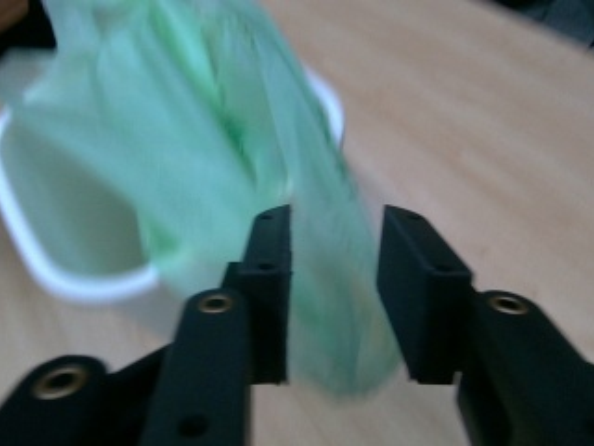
**I want to know how far pixel (x=329, y=23) is from the camera.**
18.0 inches

**Who's farther from the camera here, the bin located at (x=71, y=270) or pixel (x=312, y=25)?**
Pixel (x=312, y=25)

**Give me the depth of pixel (x=440, y=396).**
9.5 inches

